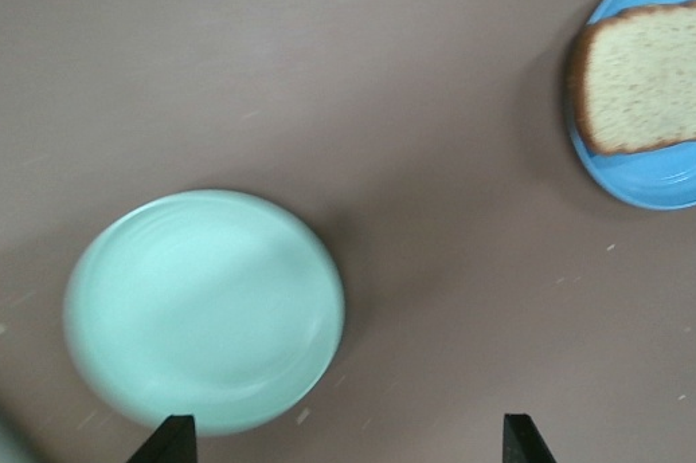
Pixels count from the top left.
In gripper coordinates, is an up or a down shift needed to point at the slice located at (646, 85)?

up

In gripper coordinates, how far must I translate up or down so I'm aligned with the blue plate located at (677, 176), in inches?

3.2 inches up

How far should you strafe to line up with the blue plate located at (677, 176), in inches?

10.4 inches right

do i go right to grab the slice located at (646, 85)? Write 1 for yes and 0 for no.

1

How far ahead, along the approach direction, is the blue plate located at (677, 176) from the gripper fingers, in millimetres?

around 293 millimetres

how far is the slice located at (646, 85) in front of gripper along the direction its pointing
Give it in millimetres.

around 245 millimetres

